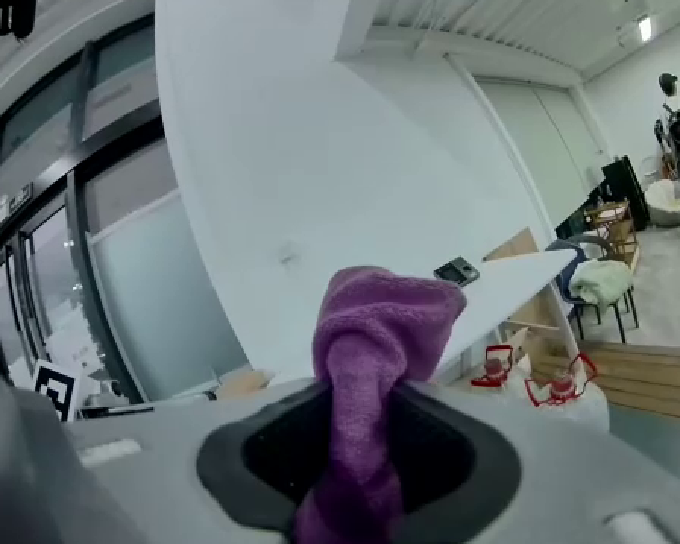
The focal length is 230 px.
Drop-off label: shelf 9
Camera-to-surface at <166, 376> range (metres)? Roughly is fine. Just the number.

1.2

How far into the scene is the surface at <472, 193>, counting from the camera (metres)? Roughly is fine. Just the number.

1.4

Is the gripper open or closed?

Closed on something

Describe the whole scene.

A gripper is in the foreground with a purple cloth between its dark fingers, in front of a white wall and a white surface. Dark-framed glass doors or windows are on the left. On the right are bottles with red handles, a chair with a pale green cloth on it, and more of the room beyond.

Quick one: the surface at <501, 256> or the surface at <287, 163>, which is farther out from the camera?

surface at <501, 256>

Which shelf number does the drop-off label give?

Shelf 9

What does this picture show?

It shows a wide-angle view from a gripper holding a piece of fabric inside a bright room with white walls.

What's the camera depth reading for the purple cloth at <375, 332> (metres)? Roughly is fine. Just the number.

0.1

